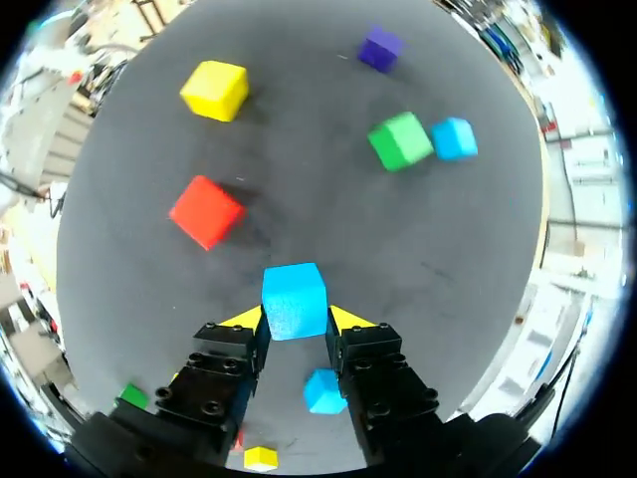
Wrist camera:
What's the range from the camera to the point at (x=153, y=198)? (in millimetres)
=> 121 millimetres
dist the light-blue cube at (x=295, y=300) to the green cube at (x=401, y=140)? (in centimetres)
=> 11.3 centimetres
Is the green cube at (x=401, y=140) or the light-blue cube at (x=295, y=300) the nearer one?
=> the light-blue cube
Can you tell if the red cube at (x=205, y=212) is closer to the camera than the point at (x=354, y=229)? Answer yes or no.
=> yes
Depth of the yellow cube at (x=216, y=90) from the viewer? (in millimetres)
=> 94 millimetres
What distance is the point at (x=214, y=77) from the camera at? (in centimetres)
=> 9.2 centimetres
